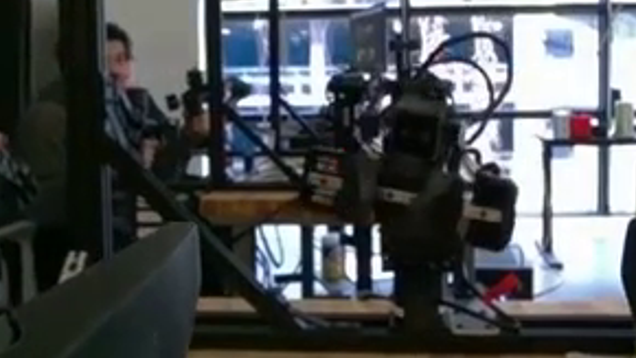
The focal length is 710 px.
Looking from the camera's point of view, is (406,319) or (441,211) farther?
(406,319)

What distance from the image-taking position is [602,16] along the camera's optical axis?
4.259 meters

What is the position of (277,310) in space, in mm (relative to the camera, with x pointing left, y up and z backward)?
(44, -145, -806)

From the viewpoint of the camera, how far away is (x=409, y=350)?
0.781m

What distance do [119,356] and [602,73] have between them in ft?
15.102

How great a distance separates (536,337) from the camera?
763 millimetres

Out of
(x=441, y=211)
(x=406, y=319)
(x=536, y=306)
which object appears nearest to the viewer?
(x=441, y=211)

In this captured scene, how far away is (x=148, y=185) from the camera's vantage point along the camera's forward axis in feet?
2.607

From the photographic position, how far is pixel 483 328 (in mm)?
784

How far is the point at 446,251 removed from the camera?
23.94 inches

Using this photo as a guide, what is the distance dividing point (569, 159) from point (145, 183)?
366.0 cm

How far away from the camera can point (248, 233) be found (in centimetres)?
189.4

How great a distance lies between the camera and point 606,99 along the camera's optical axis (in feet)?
14.029

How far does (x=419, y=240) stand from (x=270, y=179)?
163.5cm

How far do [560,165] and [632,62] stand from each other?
854 millimetres

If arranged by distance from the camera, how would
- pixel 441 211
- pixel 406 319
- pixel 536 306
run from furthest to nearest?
pixel 536 306 > pixel 406 319 > pixel 441 211

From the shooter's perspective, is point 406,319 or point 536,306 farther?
point 536,306

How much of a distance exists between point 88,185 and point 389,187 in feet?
1.150

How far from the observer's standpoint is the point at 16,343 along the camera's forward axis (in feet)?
0.232

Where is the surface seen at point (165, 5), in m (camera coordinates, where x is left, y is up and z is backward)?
(0.768, 0.882, -3.625)

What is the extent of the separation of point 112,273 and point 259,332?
0.739m

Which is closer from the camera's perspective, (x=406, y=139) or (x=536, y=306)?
(x=406, y=139)

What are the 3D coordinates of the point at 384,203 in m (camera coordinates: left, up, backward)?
(-0.059, -0.020, -0.620)
